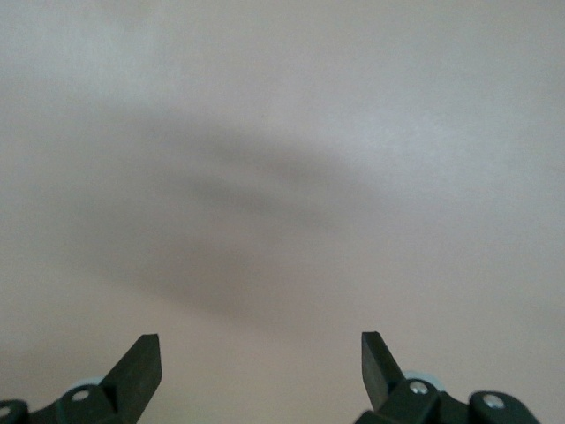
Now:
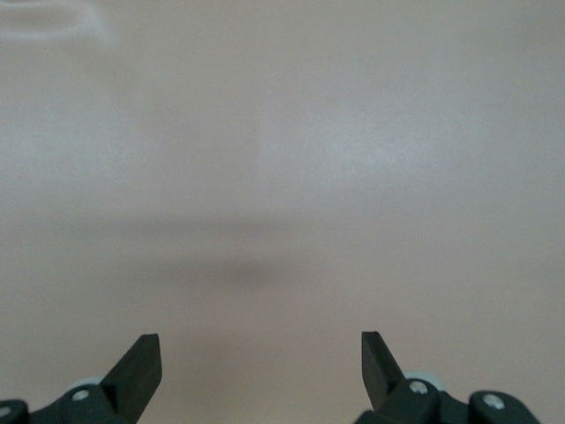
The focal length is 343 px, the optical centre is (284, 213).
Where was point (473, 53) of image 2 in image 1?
[548, 97]
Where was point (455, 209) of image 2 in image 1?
[460, 272]
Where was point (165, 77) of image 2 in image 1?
[176, 25]
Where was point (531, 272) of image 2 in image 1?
[520, 363]
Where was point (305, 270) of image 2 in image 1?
[274, 284]
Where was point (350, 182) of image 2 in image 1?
[351, 206]
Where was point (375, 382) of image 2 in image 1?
on the gripper
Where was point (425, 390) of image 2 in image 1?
on the gripper
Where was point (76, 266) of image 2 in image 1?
[43, 206]
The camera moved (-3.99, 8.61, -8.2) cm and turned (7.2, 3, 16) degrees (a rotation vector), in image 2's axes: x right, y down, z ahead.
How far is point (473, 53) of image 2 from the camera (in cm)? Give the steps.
Match in image 1: (548, 97)
Lens distortion: small
With the camera's turn undone = (548, 97) rotated by (-7.2, -3, -16) degrees = (477, 86)
Disparity in y = 86 - 53 = 33 px
Pixels from centre = 86 - 213 = -127 px
Depth = (focal length * move down - pixels from centre * move ahead) / disparity = (343 * 8.61 - (-127) * (-8.2)) / 33 = (2953.23 - 1041.4) / 33 = 1911.83 / 33 = 57.9 cm
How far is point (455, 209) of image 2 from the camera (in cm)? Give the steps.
Match in image 1: (460, 272)
Lens distortion: small
With the camera's turn undone = (460, 272) rotated by (-7.2, -3, -16) degrees = (457, 266)
Disparity in y = 266 - 209 = 57 px
Pixels from centre = 266 - 213 = 53 px
Depth = (focal length * move down - pixels from centre * move ahead) / disparity = (343 * 8.61 - 53 * (-8.2)) / 57 = (2953.23 - (-434.6)) / 57 = 3387.83 / 57 = 59.4 cm
